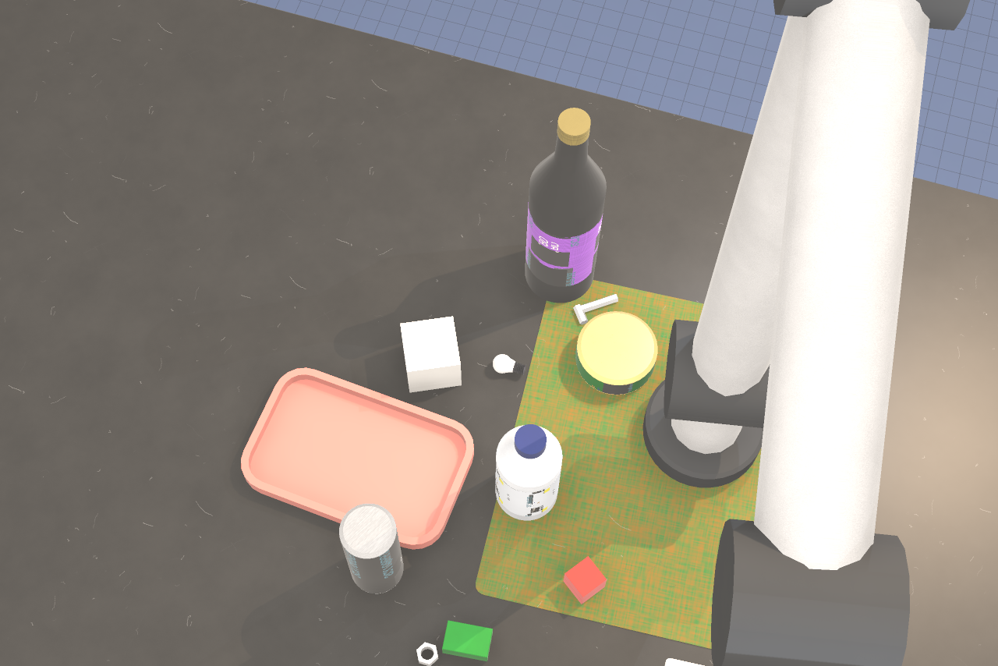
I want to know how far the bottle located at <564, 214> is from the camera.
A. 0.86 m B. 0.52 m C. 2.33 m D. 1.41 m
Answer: D
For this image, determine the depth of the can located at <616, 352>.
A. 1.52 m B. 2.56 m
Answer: A
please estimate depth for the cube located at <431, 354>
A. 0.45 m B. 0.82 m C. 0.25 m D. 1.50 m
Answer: D
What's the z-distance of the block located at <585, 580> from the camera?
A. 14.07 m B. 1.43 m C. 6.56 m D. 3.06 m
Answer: B
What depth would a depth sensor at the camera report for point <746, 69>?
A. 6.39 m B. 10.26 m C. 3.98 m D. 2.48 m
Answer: D
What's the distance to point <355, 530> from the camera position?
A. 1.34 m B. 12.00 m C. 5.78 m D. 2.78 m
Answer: A
